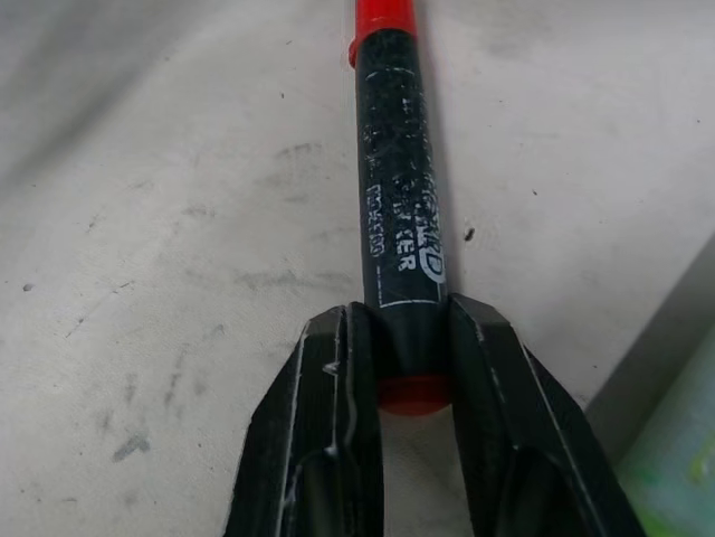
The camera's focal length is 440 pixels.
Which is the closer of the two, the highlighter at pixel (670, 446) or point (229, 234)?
the highlighter at pixel (670, 446)

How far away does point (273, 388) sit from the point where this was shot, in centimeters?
~6.9 cm

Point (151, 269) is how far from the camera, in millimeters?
~112 mm

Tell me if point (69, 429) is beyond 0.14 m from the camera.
no

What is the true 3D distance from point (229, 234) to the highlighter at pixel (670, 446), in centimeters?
~10.5 cm

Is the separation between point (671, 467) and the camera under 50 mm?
no

